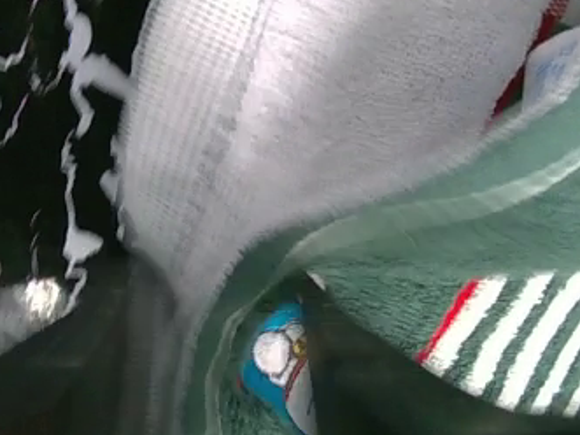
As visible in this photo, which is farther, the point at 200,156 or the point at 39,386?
the point at 200,156

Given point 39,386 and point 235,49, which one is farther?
point 235,49

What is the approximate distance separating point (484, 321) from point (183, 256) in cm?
11.2

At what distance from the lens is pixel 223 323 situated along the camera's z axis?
0.139m

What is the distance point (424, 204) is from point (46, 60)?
7.8 cm

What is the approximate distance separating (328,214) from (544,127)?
0.045 m

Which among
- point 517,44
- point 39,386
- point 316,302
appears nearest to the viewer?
point 39,386

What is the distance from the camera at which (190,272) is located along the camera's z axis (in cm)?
14.0

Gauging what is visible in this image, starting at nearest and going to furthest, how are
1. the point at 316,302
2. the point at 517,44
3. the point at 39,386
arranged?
the point at 39,386, the point at 316,302, the point at 517,44

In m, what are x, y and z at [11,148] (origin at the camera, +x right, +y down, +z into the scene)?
(-0.056, -0.014, 0.132)

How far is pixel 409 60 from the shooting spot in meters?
0.134

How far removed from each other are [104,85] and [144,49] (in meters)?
0.012

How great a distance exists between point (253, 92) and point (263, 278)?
3.6 cm

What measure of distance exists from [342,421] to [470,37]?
86 millimetres

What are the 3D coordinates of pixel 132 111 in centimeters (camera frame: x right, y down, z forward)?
(-3.2, -2.1, 13.5)

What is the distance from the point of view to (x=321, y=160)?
13.4 cm

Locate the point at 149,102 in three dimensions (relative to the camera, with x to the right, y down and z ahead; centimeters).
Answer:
(-2.7, -2.2, 13.1)

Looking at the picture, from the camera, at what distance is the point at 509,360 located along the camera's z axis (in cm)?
22.9

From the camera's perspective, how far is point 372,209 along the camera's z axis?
5.20 inches

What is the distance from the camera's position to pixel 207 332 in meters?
0.140

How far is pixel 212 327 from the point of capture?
13.9 cm

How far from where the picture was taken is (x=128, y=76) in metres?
0.137
